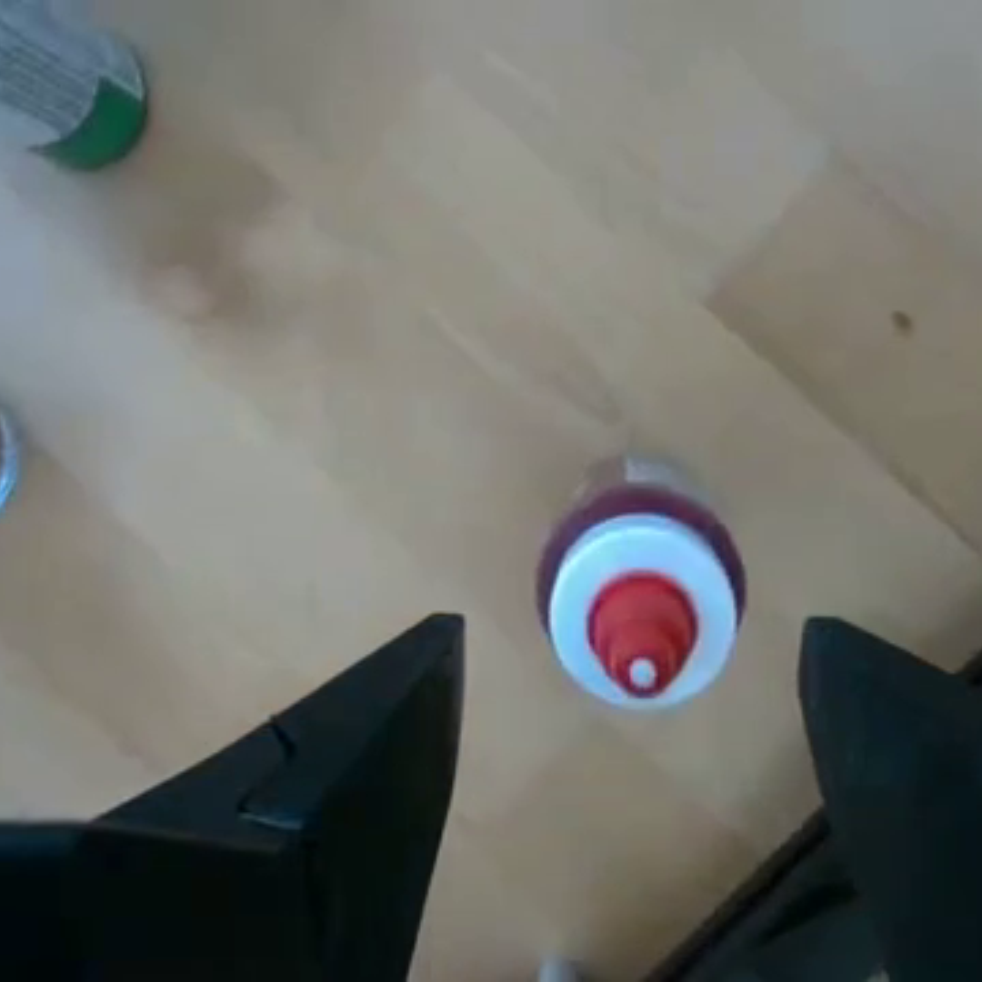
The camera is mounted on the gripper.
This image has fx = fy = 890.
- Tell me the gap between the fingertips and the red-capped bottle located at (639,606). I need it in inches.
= 0.5
